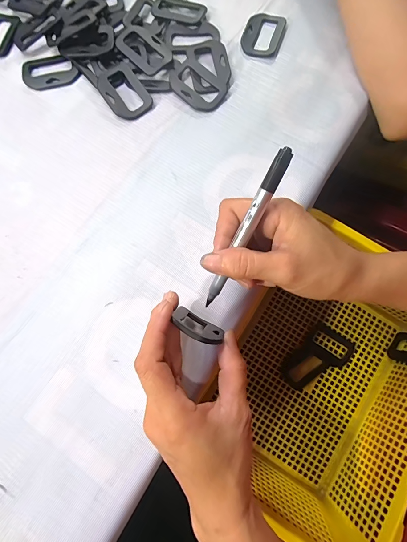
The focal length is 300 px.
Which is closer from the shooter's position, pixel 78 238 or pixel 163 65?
pixel 78 238

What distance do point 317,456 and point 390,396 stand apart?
0.12 metres

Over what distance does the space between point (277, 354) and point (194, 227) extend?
0.741ft

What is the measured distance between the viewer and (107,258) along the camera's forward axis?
0.28 m

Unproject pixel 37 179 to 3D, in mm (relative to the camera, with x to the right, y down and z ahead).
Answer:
(-166, -91, 303)

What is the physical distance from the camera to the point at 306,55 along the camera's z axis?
335 mm

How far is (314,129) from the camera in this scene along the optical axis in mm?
308

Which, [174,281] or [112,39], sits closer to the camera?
[174,281]

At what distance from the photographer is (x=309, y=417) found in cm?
39.7

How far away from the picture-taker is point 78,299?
26.9cm

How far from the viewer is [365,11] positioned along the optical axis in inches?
11.75

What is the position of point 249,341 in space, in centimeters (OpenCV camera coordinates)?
(6.3, 9.6, 41.3)

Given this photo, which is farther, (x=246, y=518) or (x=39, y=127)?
(x=39, y=127)

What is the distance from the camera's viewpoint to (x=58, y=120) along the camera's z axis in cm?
32.1

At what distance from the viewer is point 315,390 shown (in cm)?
40.3

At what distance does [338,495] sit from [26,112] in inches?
21.80

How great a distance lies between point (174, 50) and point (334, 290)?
31.5 cm

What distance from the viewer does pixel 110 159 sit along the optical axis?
30.9 centimetres

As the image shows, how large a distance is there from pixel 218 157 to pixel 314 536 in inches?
15.27

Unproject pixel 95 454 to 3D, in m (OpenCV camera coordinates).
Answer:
(-0.084, 0.143, 0.236)

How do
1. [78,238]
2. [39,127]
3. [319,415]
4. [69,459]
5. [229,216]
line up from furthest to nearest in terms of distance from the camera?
1. [319,415]
2. [39,127]
3. [78,238]
4. [69,459]
5. [229,216]

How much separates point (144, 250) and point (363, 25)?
1.029 feet

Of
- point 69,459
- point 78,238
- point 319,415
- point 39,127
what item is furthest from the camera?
point 319,415
